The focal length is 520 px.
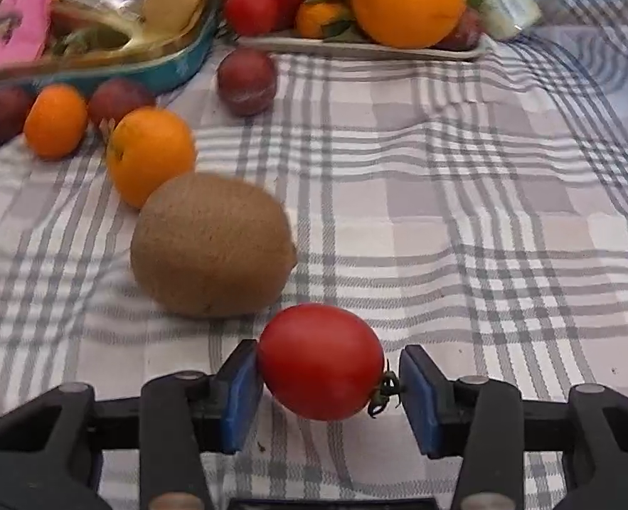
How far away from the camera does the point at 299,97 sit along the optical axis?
0.303m

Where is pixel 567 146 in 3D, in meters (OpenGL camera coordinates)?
(0.147, 0.062, -0.280)

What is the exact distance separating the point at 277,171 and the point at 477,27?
194 mm

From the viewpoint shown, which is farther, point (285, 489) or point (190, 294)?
point (190, 294)

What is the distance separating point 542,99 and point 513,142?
6.1 centimetres

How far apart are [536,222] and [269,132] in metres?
0.144

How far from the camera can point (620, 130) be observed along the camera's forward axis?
0.297 metres

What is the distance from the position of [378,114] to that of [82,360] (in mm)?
204

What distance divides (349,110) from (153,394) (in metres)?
0.238

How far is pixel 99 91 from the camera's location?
25.3 cm

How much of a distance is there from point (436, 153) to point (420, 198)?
3.9cm

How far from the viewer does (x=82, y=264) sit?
8.28 inches

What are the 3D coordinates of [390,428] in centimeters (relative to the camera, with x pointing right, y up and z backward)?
(2.5, -5.7, -16.8)

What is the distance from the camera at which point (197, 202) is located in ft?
0.583

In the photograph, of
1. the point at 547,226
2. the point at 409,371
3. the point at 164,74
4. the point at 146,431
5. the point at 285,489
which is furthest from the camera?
the point at 164,74

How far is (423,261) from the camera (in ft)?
0.713

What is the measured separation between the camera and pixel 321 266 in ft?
0.705

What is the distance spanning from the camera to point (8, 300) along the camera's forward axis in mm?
195

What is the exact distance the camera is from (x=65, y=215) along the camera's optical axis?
0.750 ft

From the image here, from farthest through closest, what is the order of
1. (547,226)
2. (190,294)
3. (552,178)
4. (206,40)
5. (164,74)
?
(206,40) > (164,74) > (552,178) > (547,226) > (190,294)

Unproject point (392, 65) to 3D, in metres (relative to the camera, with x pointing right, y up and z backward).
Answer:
(0.050, 0.121, -0.323)

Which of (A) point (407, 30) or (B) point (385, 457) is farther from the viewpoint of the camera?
(A) point (407, 30)
